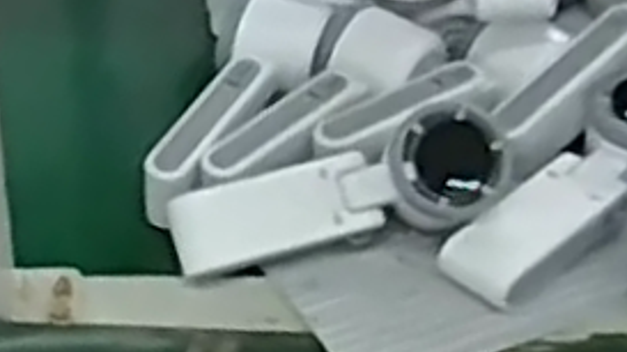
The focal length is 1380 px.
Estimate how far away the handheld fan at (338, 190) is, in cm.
67.1
